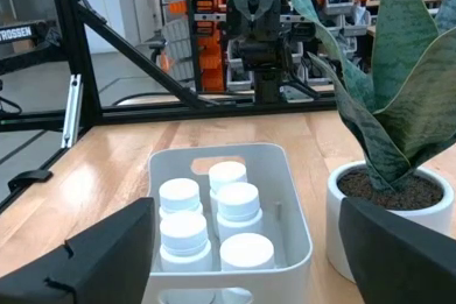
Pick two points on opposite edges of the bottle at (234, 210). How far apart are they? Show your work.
Physical size: about 3.8 cm
Opposite edges: (217, 214), (260, 205)
Size in the image = sqrt((260 - 217)^2 + (214 - 205)^2) = 44 px
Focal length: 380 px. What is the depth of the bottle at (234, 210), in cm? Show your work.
Distance from the camera = focal length * physical size / size in the image = 380 * 3.8 / 44 = 32.8 cm
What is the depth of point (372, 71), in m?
0.268
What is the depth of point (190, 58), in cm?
271.0
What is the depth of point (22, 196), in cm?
51.3
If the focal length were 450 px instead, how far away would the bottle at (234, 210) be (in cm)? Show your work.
Distance from the camera = focal length * physical size / size in the image = 450 * 3.8 / 44 = 38.9 cm
